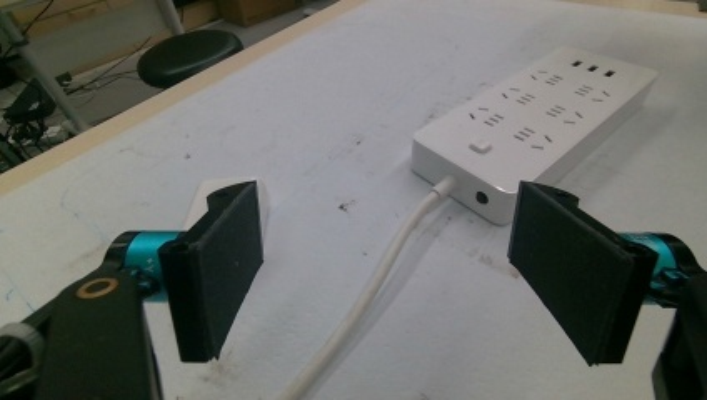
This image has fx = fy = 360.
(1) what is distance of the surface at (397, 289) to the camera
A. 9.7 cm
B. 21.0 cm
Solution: B
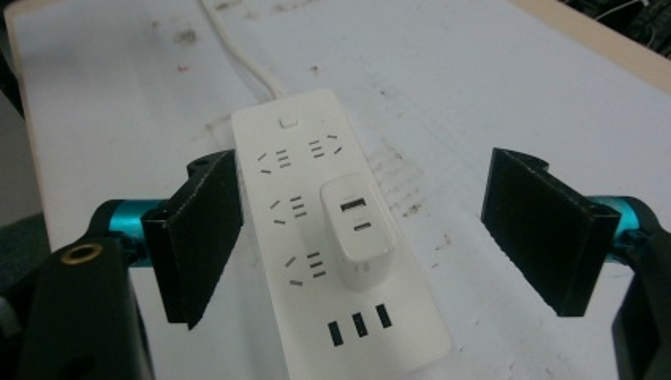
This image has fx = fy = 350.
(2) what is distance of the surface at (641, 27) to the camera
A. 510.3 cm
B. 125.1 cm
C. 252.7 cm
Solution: B
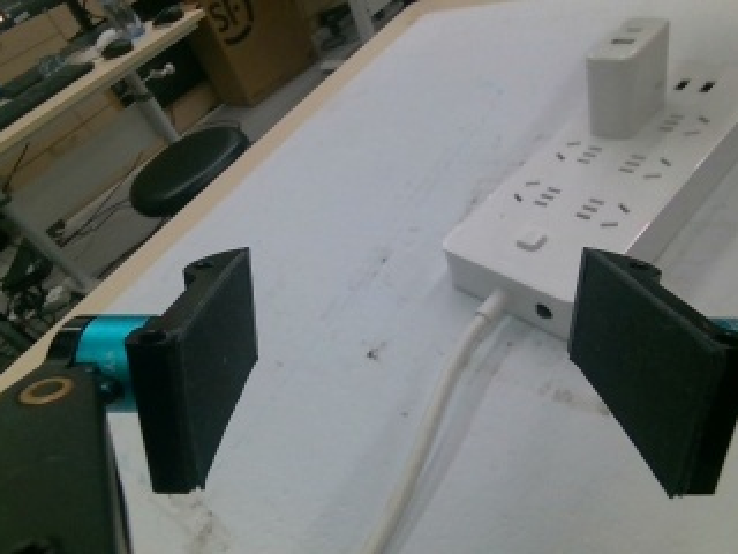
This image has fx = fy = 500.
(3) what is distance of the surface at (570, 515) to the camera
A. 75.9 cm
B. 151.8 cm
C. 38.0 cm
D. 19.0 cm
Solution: D
